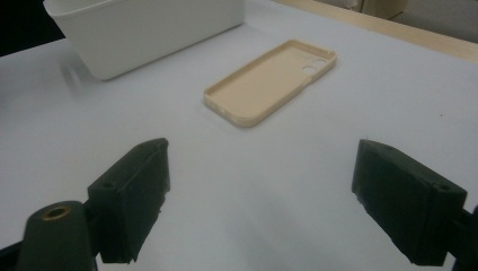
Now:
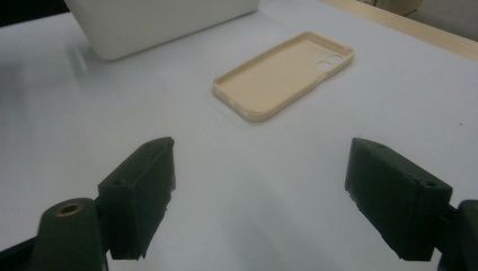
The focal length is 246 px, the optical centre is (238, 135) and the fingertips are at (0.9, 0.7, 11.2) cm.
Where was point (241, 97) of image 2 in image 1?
[230, 105]
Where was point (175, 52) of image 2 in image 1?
[166, 67]
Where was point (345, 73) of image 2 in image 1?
[330, 76]
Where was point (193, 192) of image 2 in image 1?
[188, 195]
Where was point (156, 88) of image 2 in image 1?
[149, 102]
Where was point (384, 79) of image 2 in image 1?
[368, 79]
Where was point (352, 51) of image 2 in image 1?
[334, 54]
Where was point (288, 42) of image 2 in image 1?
[273, 50]
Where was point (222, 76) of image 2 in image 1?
[212, 87]
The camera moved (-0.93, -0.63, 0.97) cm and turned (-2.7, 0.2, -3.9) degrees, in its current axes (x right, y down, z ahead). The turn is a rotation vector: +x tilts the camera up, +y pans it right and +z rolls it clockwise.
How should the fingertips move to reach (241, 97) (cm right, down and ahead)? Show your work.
Match in image 1: (230, 105)
Lens distortion: small
Without the rotation = (230, 105) rotated by (2.7, -0.2, 3.9) degrees = (232, 93)
Disparity in x = 232 − 241 = -9 px, too small to triangulate
Estimated depth ≈ 26.7 cm
Right of the camera = (x − centre x) × depth ÷ focal length = (241 − 238) × 26.7 ÷ 246 = 0.3 cm
Down from the camera = (y − centre y) × depth ÷ focal length = (97 − 135) × 26.7 ÷ 246 = -4.1 cm
Offset = (right, down, depth) − fingertips = (0.3, -4.1, 26.7) − (0.9, 0.7, 11.2) = (-0.6, -4.8, 15.5) cm
Would closing now pinch that exact spot? no
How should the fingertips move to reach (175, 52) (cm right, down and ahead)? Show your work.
Match in image 1: (166, 67)
Lens distortion: small
Without the rotation = (166, 67) rotated by (2.7, -0.2, 3.9) degrees = (169, 49)
Disparity in x = 169 − 175 = -6 px, too small to triangulate
Estimated depth ≈ 33.4 cm
Right of the camera = (x − centre x) × depth ÷ focal length = (175 − 238) × 33.4 ÷ 246 = -8.6 cm
Down from the camera = (y − centre y) × depth ÷ focal length = (52 − 135) × 33.4 ÷ 246 = -11.3 cm
Offset = (right, down, depth) − fingertips = (-8.6, -11.3, 33.4) − (0.9, 0.7, 11.2) = (-9.5, -12.0, 22.2) cm
Would closing now pinch that exact spot? no
